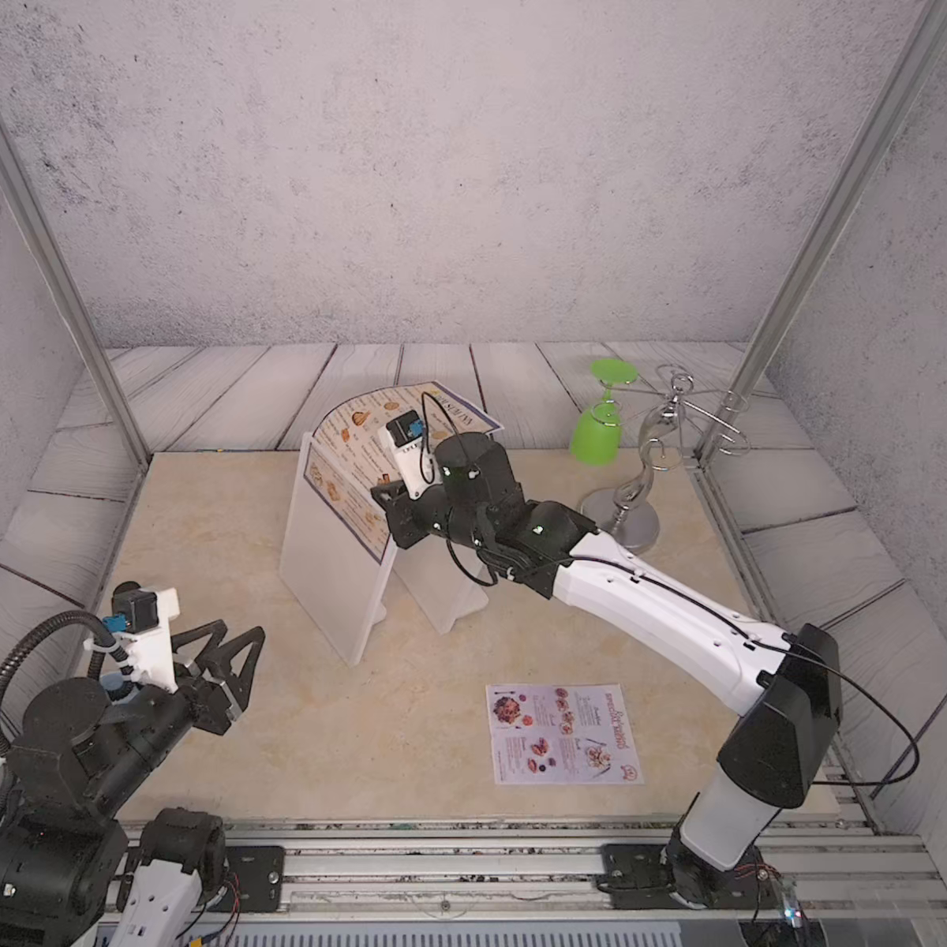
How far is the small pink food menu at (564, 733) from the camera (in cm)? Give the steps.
Edge pixels: (562, 682), (565, 784)
Physical size ≈ 14.3 cm
Size in pixels = √((565 - 562)² + (784 - 682)²) = 102 px
Focal length ≈ 600 px
Distance = focal length · physical size / size in pixels = 600 · 14.3 / 102 = 84.1 cm
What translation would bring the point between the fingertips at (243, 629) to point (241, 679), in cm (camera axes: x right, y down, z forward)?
0.9, 3.8, -4.7
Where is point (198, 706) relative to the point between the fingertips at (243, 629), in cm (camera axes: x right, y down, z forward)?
-1.7, 4.8, -9.2
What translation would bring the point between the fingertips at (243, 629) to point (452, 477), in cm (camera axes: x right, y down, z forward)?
21.3, -15.6, -4.5
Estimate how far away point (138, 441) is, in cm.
122.9
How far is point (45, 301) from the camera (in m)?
0.952
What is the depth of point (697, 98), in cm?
79.2
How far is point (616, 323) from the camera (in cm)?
104.7
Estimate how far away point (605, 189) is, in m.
0.879
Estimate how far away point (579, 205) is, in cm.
90.2
